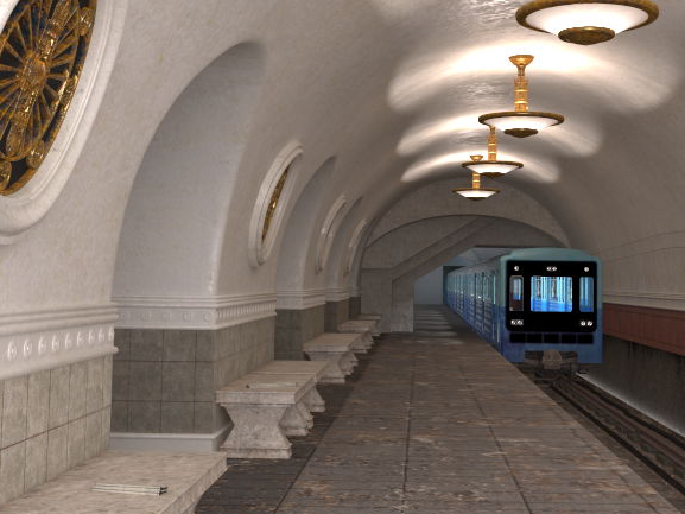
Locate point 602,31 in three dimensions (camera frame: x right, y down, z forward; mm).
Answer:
(1801, -1562, 7135)

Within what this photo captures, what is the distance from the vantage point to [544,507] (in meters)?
6.42

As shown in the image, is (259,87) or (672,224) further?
(672,224)

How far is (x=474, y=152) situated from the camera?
69.7 feet

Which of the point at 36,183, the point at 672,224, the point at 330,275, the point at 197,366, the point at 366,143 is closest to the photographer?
the point at 36,183

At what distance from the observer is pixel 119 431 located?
8.15 m

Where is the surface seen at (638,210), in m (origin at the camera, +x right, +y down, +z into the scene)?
(4.95, -0.77, 17.35)

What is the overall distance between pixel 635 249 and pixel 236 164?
40.8 feet

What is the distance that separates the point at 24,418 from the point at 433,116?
11.8 metres

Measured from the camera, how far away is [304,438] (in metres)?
9.18

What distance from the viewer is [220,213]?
8.08 metres

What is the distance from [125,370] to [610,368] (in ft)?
53.0

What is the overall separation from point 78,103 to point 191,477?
1650mm

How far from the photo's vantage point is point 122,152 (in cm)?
515

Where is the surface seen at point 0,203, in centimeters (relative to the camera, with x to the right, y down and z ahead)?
(-117, -19, 369)

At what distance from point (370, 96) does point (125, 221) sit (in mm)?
4053

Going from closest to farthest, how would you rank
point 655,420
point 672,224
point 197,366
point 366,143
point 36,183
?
point 36,183 → point 197,366 → point 366,143 → point 672,224 → point 655,420

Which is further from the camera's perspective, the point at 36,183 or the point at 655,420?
the point at 655,420

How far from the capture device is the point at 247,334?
31.6 feet

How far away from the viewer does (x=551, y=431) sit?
9.69m

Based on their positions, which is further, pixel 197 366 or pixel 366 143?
pixel 366 143

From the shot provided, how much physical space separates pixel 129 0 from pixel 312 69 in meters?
4.03

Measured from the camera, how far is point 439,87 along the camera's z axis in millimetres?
13199
